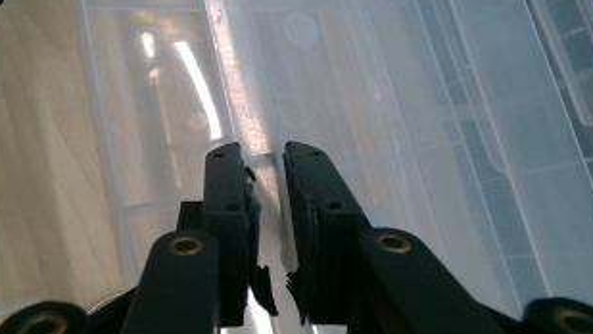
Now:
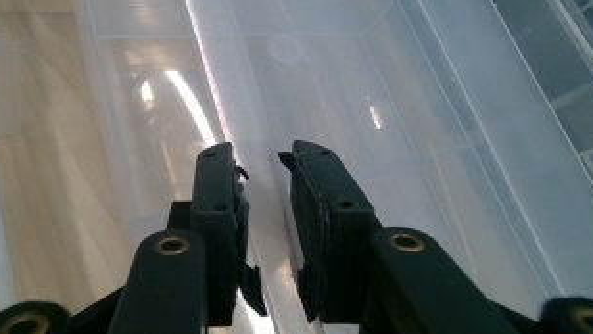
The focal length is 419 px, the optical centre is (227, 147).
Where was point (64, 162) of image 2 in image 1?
[45, 126]
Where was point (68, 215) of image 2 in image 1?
[47, 181]
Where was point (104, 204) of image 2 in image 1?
[84, 171]
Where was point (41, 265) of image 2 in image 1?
[18, 229]
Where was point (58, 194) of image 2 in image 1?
[38, 159]
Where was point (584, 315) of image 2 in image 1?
on the gripper
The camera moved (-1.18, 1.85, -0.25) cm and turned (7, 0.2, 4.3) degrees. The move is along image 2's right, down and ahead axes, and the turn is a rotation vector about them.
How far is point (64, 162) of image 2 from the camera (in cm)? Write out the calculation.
Match in image 1: (45, 126)
Lens distortion: small
Corrected for the turn = (45, 126) rotated by (-7, -0.2, -4.3) degrees = (44, 191)
Shift in y = 191 - 162 = 29 px
Pixels from centre = 191 - 147 = 44 px
Depth = (focal length · move down - pixels from centre · move ahead) / shift = (419 · 1.85 - 44 · (-0.25)) / 29 = (775.15 - (-11)) / 29 = 786.15 / 29 = 27.1 cm
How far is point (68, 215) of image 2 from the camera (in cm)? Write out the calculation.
Match in image 1: (47, 181)
Lens distortion: small
Corrected for the turn = (47, 181) rotated by (-7, -0.2, -4.3) degrees = (47, 247)
Shift in y = 247 - 215 = 32 px
Pixels from centre = 247 - 147 = 100 px
Depth = (focal length · move down - pixels from centre · move ahead) / shift = (419 · 1.85 - 100 · (-0.25)) / 32 = (775.15 - (-25)) / 32 = 800.15 / 32 = 25.0 cm
